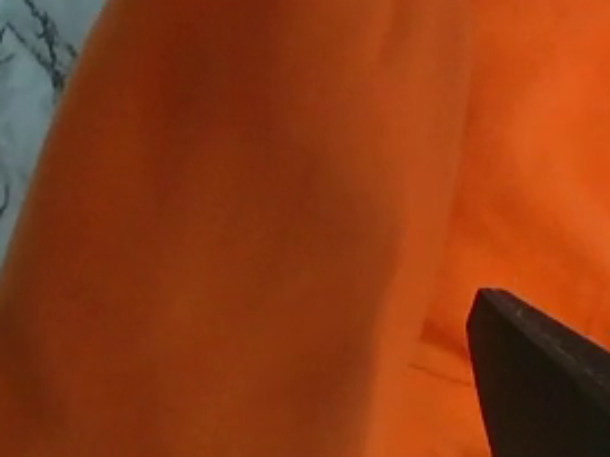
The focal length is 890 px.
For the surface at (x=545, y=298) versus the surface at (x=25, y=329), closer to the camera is the surface at (x=25, y=329).
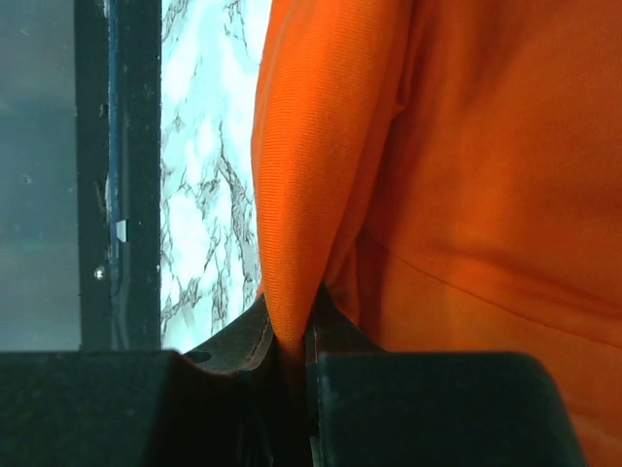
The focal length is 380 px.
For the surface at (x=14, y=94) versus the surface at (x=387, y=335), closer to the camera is the surface at (x=387, y=335).
